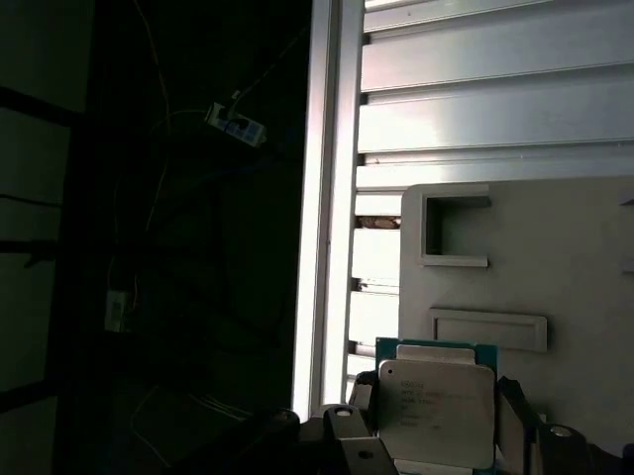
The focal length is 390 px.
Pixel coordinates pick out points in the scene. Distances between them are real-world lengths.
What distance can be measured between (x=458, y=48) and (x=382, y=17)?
53 mm

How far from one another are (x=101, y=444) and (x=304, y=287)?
1.586 meters

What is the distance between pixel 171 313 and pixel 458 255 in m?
1.259

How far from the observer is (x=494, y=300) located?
0.205 m

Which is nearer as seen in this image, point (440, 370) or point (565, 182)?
point (440, 370)

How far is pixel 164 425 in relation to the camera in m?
1.306

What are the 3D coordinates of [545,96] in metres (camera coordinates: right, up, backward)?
(0.121, 0.078, -0.204)

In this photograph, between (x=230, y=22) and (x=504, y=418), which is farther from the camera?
(x=230, y=22)

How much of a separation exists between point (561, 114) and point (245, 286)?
1.064m

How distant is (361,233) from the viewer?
246mm

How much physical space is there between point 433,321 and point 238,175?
1.091 m

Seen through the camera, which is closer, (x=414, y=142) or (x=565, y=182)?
(x=565, y=182)

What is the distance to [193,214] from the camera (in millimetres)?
1293

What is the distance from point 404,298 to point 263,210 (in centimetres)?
98.7

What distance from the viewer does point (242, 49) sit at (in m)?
1.239

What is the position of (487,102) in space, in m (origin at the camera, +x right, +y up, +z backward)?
(0.096, 0.079, -0.216)

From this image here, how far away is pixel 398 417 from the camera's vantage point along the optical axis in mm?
136

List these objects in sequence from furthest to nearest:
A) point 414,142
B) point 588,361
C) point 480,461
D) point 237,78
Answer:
1. point 237,78
2. point 414,142
3. point 588,361
4. point 480,461

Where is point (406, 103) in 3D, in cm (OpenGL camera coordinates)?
(5.5, 8.6, -23.6)

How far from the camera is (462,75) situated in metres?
0.222

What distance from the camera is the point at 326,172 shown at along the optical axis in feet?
0.830

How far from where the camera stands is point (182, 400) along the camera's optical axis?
1275 millimetres

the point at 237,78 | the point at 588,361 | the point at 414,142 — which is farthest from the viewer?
the point at 237,78
